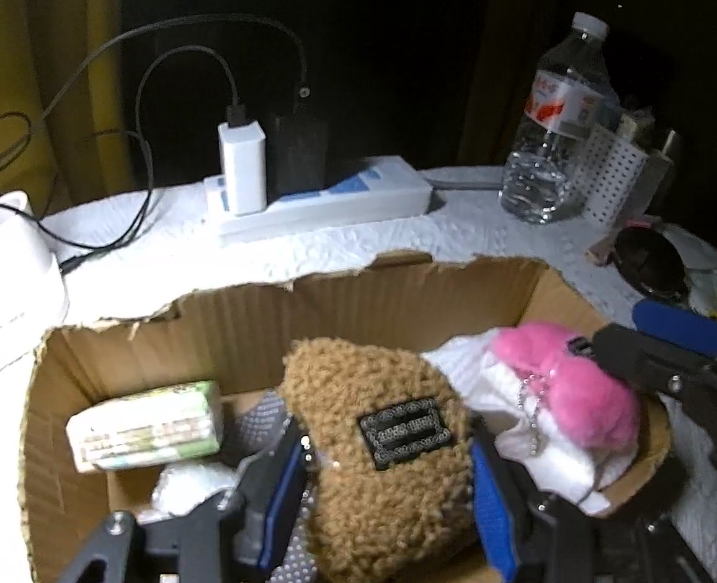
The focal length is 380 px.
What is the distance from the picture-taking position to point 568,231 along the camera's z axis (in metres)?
0.37

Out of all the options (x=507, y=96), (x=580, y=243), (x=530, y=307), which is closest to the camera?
(x=530, y=307)

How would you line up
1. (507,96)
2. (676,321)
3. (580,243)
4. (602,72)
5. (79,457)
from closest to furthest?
(79,457) < (676,321) < (602,72) < (580,243) < (507,96)

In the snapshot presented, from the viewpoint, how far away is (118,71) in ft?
1.03

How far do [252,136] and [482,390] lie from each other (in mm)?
210

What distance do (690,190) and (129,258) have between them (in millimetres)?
704

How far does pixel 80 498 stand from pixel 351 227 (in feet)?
0.86

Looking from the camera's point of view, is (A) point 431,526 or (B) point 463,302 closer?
(A) point 431,526

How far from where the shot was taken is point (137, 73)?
34.0cm

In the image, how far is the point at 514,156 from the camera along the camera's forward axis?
34.8 centimetres

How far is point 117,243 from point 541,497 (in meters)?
0.32

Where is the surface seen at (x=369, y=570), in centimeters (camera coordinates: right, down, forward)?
(0.2, 7.1, 7.8)

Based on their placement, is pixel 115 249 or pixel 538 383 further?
pixel 115 249

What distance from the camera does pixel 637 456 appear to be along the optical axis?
5.05 inches

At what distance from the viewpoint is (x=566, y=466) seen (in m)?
0.12

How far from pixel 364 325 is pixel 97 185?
429mm

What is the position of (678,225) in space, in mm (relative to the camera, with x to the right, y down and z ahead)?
(492, -120, 431)

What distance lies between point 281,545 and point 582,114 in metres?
0.37

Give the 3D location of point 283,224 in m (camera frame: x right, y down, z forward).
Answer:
(-0.058, -0.052, 0.285)

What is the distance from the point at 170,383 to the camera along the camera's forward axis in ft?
0.54

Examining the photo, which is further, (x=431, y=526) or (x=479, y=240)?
(x=479, y=240)

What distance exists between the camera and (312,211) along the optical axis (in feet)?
0.95

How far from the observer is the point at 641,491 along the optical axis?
167mm
